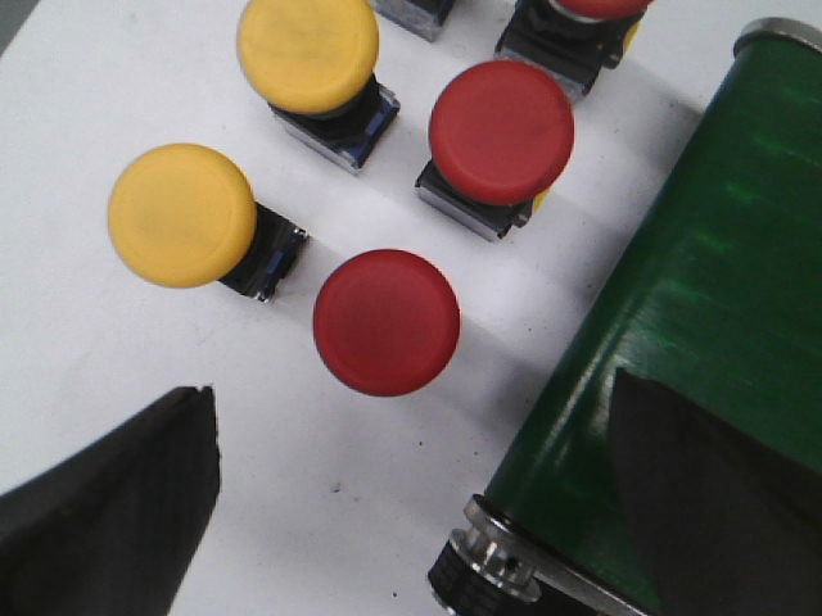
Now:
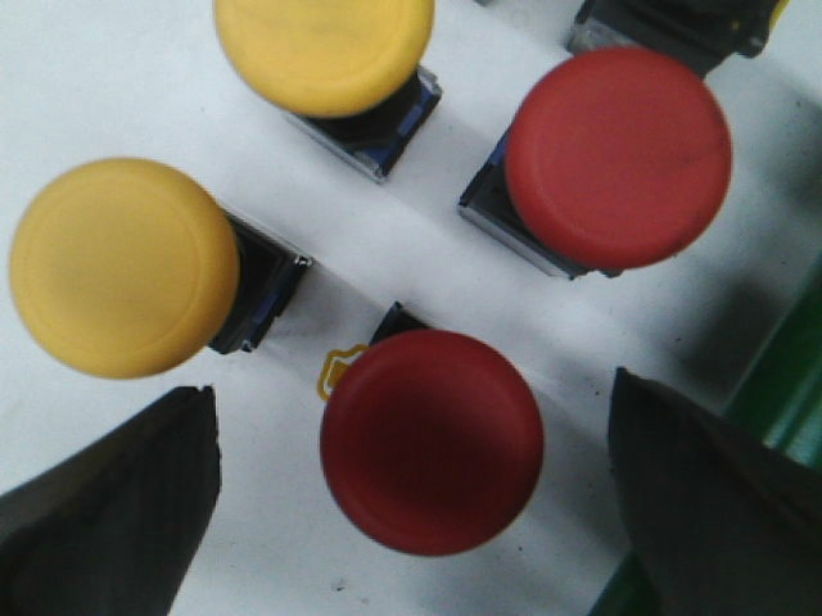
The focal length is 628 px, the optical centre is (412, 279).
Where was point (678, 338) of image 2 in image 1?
[590, 284]
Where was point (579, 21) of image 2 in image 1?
[497, 50]
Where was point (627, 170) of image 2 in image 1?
[505, 137]
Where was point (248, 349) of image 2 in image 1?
[262, 299]
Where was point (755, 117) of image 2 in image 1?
[639, 116]
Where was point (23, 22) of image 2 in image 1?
[88, 68]
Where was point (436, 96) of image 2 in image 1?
[395, 108]
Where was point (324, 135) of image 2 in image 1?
[313, 137]
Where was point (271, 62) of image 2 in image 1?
[274, 78]
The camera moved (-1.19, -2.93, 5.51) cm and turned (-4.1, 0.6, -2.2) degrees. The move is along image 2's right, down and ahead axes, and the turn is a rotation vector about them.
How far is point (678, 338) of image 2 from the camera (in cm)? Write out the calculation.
In image 1: (590, 284)
Lens distortion: small
With the camera's turn undone = (590, 284) rotated by (4.1, -0.6, 2.2) degrees = (584, 246)
Shift in x = 584 - 678 = -94 px
Pixels from centre = 584 - 412 = 172 px
Depth = (focal length * move right - pixels from centre * move ahead) / shift = (628 * (-1.19) - 172 * 5.51) / (-94) = (-747.32 - 947.72) / (-94) = -1695.04 / (-94) = 18.0 cm
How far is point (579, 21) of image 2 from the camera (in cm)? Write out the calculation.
In image 1: (497, 50)
Lens distortion: small
With the camera's turn undone = (497, 50) rotated by (4.1, -0.6, 2.2) degrees = (503, 1)
Shift in x = 503 - 579 = -76 px
Pixels from centre = 503 - 412 = 91 px
Depth = (focal length * move right - pixels from centre * move ahead) / shift = (628 * (-1.19) - 91 * 5.51) / (-76) = (-747.32 - 501.41) / (-76) = -1248.73 / (-76) = 16.4 cm
